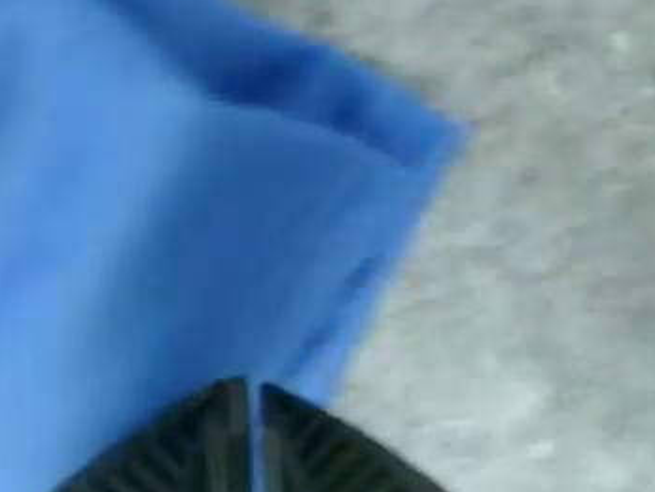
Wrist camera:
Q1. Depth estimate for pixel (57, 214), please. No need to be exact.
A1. 11 cm.

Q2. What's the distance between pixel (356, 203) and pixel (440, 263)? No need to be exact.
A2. 3 cm.

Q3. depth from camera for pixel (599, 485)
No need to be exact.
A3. 15 cm.

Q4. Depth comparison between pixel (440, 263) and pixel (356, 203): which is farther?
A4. Pixel (440, 263).

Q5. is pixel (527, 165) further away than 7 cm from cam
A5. Yes.

